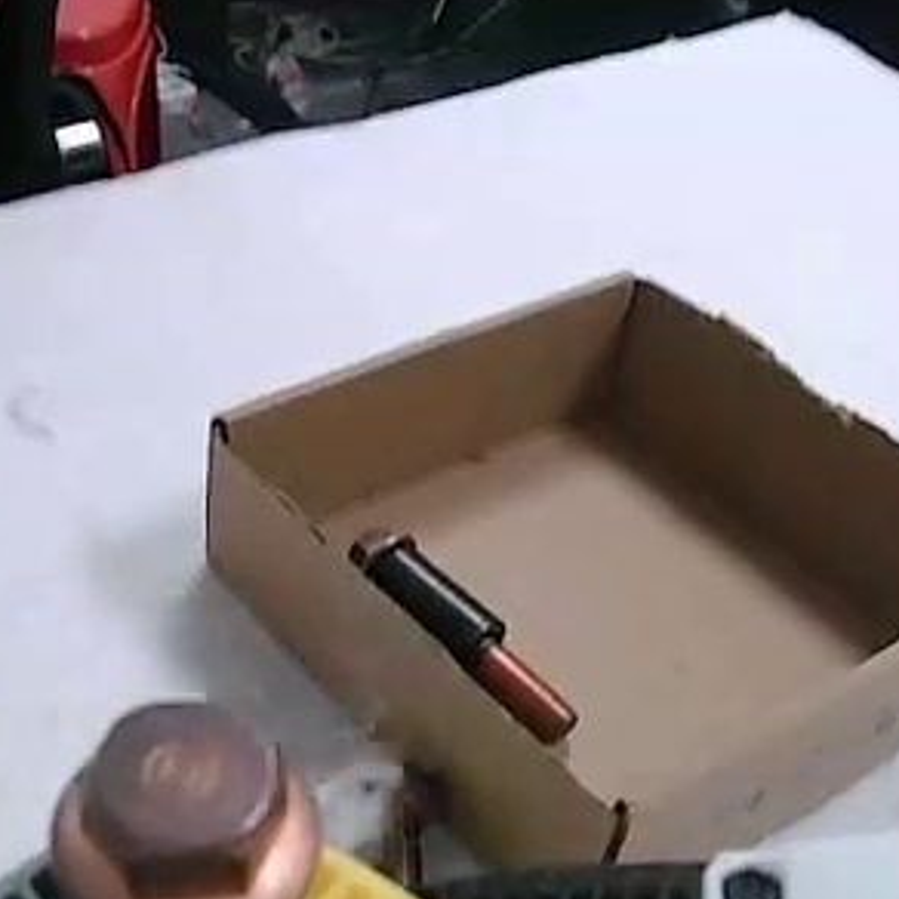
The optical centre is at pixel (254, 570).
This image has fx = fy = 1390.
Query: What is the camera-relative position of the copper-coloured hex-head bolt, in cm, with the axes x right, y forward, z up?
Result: (-0.6, 11.0, -2.0)
